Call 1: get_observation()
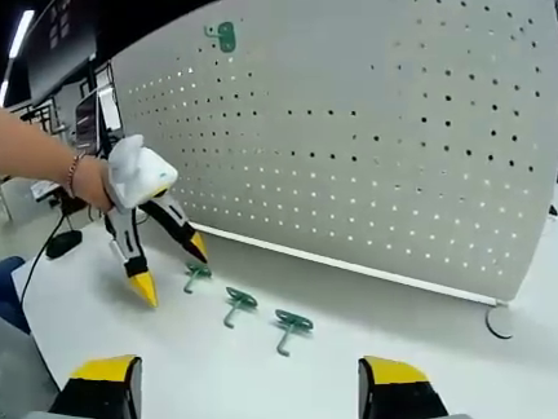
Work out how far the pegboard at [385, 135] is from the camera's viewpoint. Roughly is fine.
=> Around 0.27m
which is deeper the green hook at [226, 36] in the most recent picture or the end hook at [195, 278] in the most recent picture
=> The end hook
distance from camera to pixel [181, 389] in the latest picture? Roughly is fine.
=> Around 0.21m
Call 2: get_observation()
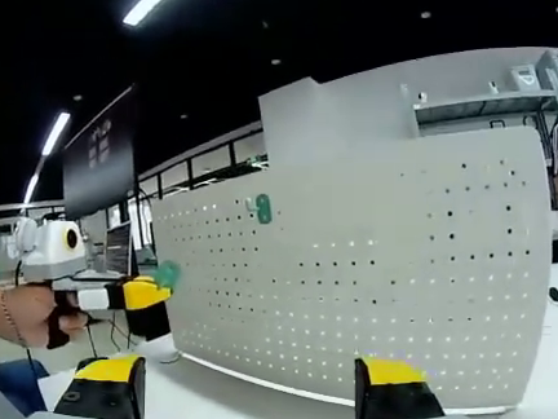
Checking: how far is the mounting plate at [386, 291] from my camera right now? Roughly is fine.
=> Around 0.32m
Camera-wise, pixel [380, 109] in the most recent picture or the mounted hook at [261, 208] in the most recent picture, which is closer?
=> The mounted hook at [261, 208] in the most recent picture
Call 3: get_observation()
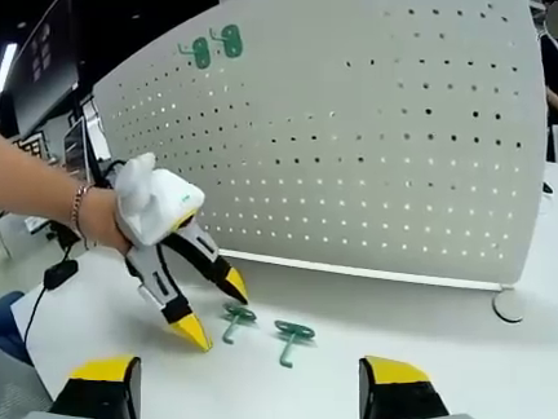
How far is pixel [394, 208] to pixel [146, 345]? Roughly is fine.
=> Around 0.33m
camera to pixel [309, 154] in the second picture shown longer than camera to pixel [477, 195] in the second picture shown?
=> Yep
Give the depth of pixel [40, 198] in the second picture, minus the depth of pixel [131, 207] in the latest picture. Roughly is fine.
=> 4.13m
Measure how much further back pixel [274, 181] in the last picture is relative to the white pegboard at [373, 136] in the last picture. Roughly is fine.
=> Around 0.08m
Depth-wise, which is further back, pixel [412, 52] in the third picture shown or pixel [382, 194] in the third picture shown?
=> Pixel [382, 194] in the third picture shown
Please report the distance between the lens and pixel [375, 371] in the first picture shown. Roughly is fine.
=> Around 0.09m
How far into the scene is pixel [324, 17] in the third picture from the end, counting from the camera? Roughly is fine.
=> Around 0.24m
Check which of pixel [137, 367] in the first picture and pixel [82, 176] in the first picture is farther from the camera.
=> Pixel [82, 176] in the first picture
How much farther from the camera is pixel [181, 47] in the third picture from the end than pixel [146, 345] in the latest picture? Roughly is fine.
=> 0.07m
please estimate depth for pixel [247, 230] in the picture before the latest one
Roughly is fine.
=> Around 0.43m
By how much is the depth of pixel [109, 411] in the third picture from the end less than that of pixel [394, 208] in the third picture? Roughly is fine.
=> 0.24m
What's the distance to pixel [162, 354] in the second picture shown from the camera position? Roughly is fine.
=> Around 0.56m
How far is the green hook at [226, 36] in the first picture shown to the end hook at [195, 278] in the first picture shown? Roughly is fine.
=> Around 0.34m
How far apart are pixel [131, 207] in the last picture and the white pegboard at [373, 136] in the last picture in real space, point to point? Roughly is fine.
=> Around 0.25m
